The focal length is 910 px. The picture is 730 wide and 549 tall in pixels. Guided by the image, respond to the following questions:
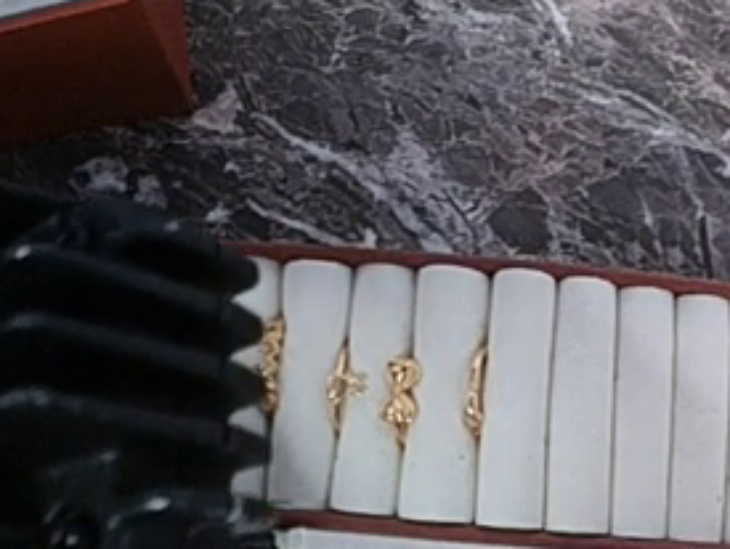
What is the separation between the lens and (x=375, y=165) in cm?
23.7

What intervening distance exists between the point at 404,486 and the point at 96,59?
4.83 inches

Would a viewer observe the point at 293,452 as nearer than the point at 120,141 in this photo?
Yes

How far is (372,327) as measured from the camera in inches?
7.94

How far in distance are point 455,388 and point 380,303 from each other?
2.5 cm

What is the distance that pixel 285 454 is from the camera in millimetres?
196

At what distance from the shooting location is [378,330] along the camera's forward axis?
7.93 inches

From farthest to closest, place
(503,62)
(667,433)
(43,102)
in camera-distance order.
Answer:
(503,62) → (43,102) → (667,433)

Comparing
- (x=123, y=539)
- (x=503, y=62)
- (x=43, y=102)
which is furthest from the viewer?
(x=503, y=62)

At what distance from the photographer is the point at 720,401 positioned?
0.195 metres

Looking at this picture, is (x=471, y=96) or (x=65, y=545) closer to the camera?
(x=65, y=545)

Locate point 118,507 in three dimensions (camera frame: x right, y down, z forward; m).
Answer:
(-0.017, 0.016, 0.059)

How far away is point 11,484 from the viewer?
0.201 feet

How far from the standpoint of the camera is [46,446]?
0.060m

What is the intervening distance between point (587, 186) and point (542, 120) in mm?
21

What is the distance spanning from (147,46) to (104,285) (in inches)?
6.18

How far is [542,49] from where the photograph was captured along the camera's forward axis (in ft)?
0.803

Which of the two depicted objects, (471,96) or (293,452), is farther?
(471,96)

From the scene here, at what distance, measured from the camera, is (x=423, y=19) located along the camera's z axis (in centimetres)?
24.9

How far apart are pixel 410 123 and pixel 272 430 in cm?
9.1

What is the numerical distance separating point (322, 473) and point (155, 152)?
101 mm

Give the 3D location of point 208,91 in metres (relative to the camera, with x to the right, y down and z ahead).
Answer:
(-0.042, -0.051, 0.245)

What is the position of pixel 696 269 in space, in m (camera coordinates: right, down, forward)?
(0.086, -0.003, 0.226)
